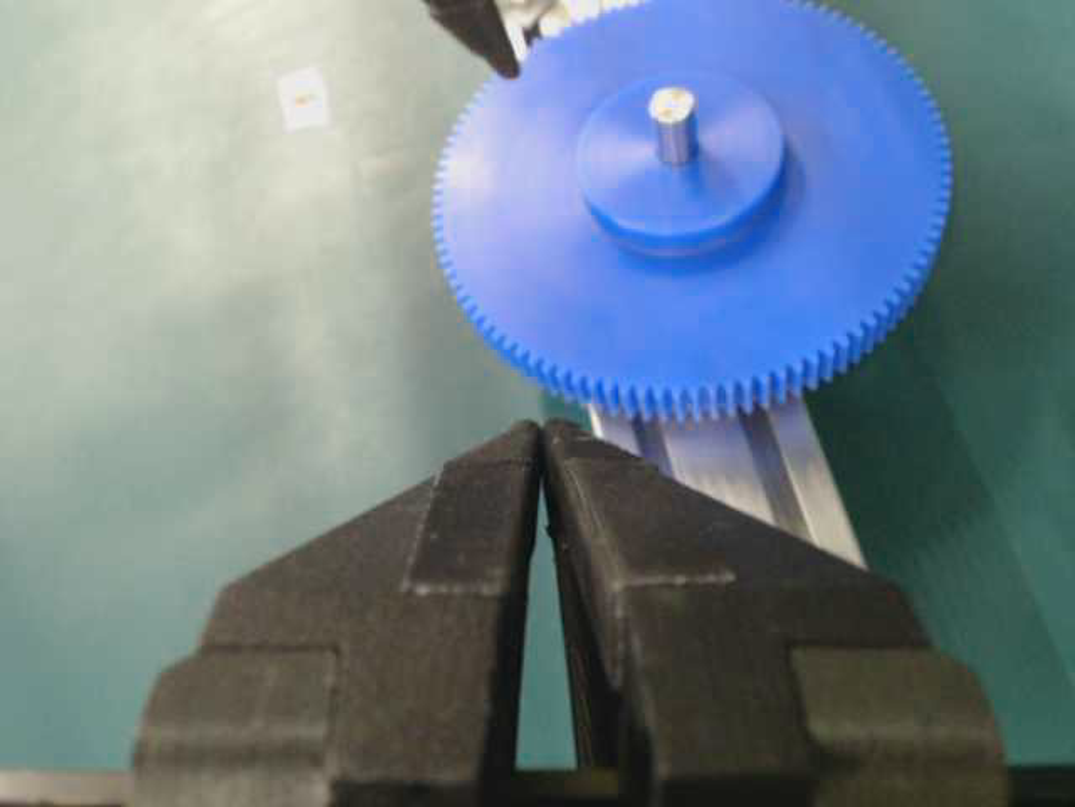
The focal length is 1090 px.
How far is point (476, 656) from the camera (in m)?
0.085
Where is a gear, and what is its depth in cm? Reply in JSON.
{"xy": [704, 303], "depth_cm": 28.1}
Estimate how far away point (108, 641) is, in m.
0.341
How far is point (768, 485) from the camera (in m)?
0.298
